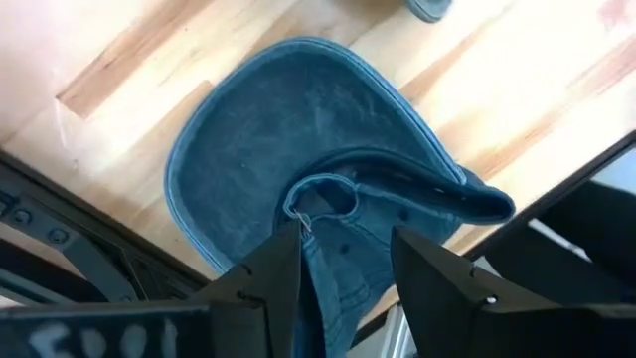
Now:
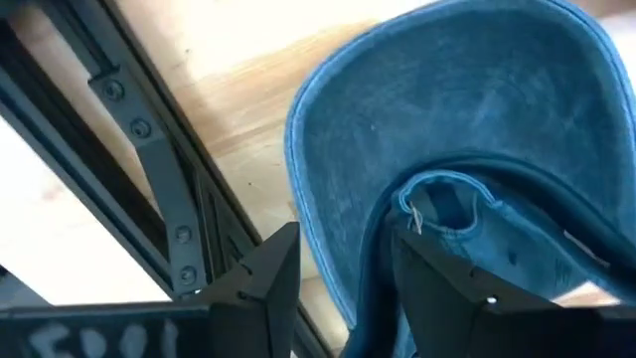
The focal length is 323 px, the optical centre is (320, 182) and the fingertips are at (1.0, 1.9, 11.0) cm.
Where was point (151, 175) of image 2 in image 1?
[83, 268]
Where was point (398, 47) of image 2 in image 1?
[235, 99]
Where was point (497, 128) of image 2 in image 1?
[334, 130]
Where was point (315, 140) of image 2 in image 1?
[196, 195]
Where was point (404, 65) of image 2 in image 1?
[246, 110]
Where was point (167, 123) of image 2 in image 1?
[80, 224]
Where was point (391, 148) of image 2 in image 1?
[265, 174]
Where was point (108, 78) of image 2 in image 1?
[13, 210]
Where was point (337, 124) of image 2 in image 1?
[211, 176]
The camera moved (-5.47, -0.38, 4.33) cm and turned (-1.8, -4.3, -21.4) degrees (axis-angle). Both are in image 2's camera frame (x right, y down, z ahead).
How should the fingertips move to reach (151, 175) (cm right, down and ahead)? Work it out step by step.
In image 1: (83, 268)
Lens distortion: small
Corrected for the turn = (83, 268) rotated by (1.8, 4.3, 21.4) degrees = (107, 171)
Shift in x = 107 - 151 = -44 px
Pixels from centre = 107 - 320 = -213 px
Depth = (focal length · move right - pixels from centre · move ahead) / shift = (323 · (-5.47) - (-213) · 4.33) / (-44) = (-1766.81 - (-922.29)) / (-44) = -844.52 / (-44) = 19.2 cm
Right of the camera = (x - centre x) · depth / focal length = (151 - 320) · 19.2 / 323 = -10.0 cm
Down from the camera = (y - centre y) · depth / focal length = (175 - 182) · 19.2 / 323 = -0.4 cm
From the fingertips = (right, down, depth) - fingertips = (-10.0, -0.4, 19.2) - (1.0, 1.9, 11.0) = (-11.0, -2.3, 8.2) cm
Between the fingers? no
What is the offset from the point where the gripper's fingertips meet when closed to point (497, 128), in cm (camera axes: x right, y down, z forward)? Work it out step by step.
In image 1: (334, 130)
Lens distortion: small
Corrected for the turn = (334, 130) rotated by (1.8, 4.3, 21.4) degrees = (378, 133)
Shift in x = 378 - 497 = -119 px
Pixels from centre = 378 - 320 = 58 px
Depth = (focal length · move right - pixels from centre · move ahead) / shift = (323 · (-5.47) - 58 · 4.33) / (-119) = (-1766.81 - 251.14) / (-119) = -2017.95 / (-119) = 17.0 cm
Right of the camera = (x - centre x) · depth / focal length = (497 - 320) · 17.0 / 323 = 9.3 cm
Down from the camera = (y - centre y) · depth / focal length = (128 - 182) · 17.0 / 323 = -2.8 cm
From the fingertips = (right, down, depth) - fingertips = (9.3, -2.8, 17.0) - (1.0, 1.9, 11.0) = (8.3, -4.7, 6.0) cm
Between the fingers? no
